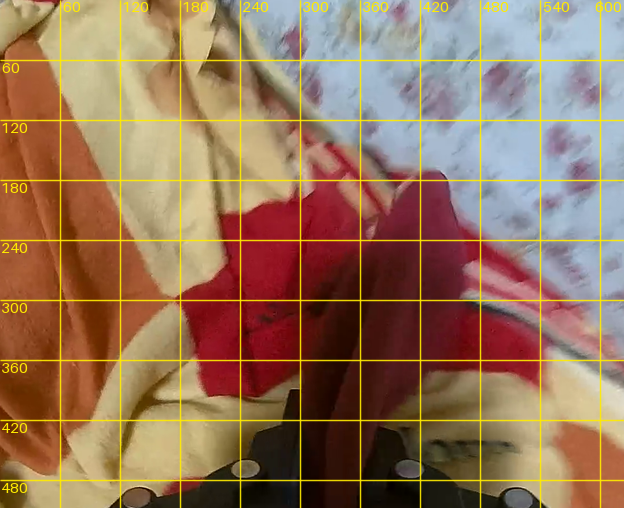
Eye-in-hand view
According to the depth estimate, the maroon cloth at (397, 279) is 11.7 centimeters from the camera.
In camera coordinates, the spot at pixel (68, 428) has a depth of 10.6 centimeters.
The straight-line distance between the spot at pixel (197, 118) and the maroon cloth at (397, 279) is 12.6 centimeters.
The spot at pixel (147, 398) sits 12.4 centimeters from the camera.
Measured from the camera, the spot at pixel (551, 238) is 18.7 centimeters away.
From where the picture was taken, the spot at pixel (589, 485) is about 10.8 centimeters away.
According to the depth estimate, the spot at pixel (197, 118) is 16.5 centimeters from the camera.
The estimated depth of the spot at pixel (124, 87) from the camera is 14.6 centimeters.
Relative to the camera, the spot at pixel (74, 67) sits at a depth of 13.3 centimeters.
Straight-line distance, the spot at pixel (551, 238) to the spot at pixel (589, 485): 14.8 centimeters.
